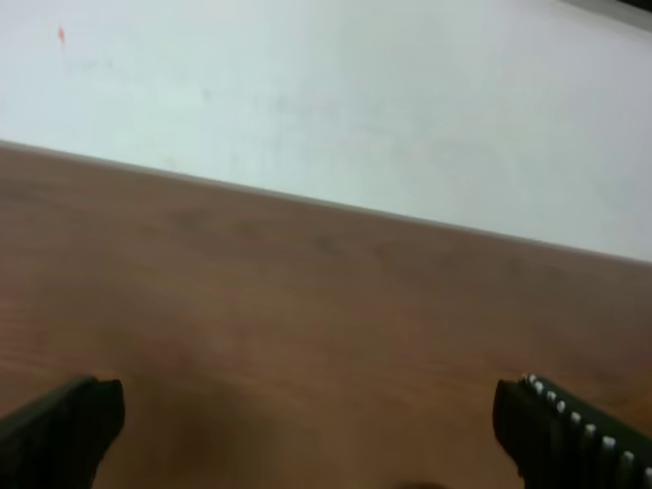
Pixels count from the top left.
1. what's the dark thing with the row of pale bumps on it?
it looks like one of the gripper's own fingers.
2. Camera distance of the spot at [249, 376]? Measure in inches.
about 17.3 in
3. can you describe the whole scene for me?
a brown, wood-looking surface fills the lower part of the view, and a plain white surface with a small red mark and some faint smudges is above it. black gripper fingers poke in from the two bottom corners. the picture is a bit blurry and there's not much else to see.
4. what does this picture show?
it's a blurry close-up of a brown, wood-looking surface meeting a white one, with black gripper fingers at the bottom corners.
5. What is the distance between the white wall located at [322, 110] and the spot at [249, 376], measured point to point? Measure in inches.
about 14.8 in
